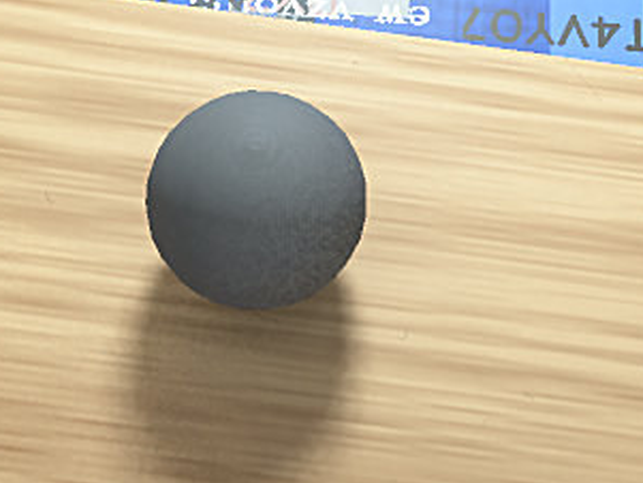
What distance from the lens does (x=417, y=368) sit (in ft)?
1.848

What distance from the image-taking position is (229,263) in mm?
525

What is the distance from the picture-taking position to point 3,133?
599 mm

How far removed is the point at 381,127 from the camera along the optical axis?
0.603 m

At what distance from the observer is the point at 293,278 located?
0.531 metres

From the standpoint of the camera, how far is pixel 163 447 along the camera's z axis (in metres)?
0.551

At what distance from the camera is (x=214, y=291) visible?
536 mm

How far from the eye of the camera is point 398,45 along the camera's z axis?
618 millimetres

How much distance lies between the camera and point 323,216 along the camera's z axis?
1.724 feet
